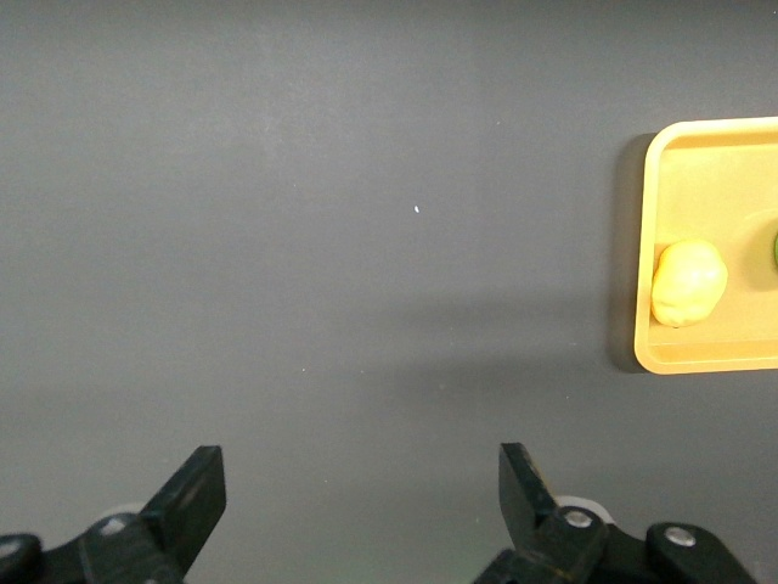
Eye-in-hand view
* **gap fingertips the tray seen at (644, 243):** 433 millimeters.
* **the potato sideways correction:** 304 millimeters to the right.
* **gripper approach distance the potato:** 307 millimeters.
